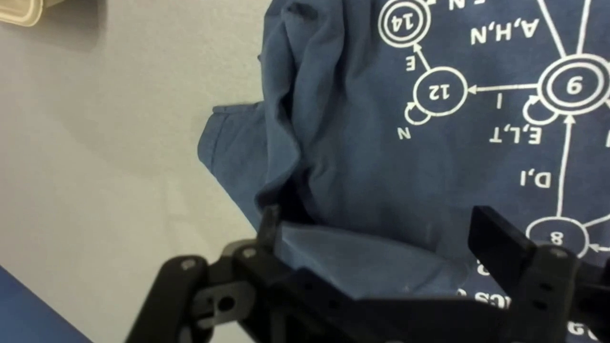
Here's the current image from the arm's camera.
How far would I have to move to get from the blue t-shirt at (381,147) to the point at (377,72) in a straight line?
~44 mm.
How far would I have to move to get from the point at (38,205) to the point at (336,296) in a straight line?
~519 mm.
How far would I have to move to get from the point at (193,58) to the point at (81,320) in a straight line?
~459 mm.
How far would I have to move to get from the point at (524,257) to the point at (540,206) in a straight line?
~76 mm.
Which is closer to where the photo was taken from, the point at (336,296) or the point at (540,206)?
The point at (336,296).
